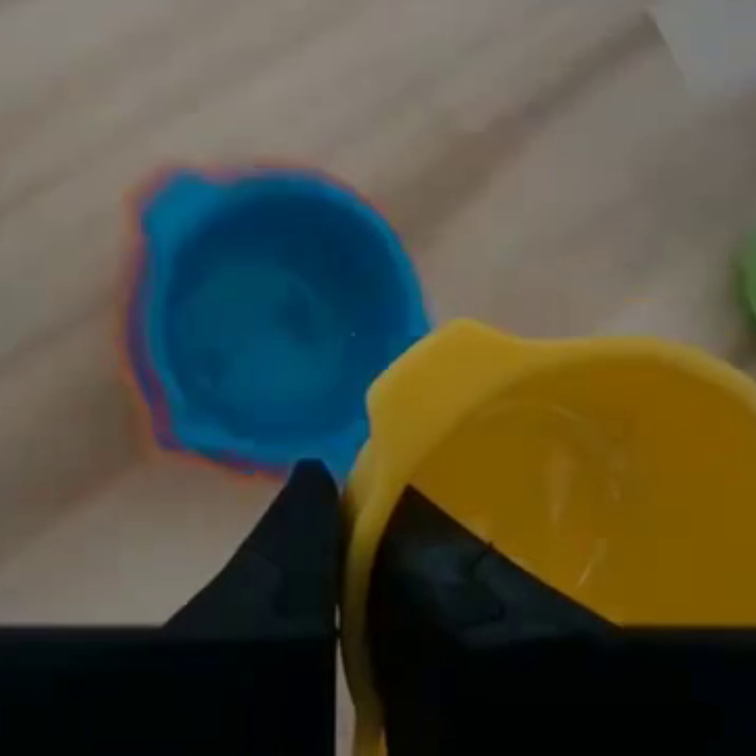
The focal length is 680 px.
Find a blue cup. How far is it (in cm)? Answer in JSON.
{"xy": [280, 318], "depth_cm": 20.1}
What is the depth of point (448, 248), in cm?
25.3
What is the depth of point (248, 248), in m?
0.193
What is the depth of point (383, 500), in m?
0.085
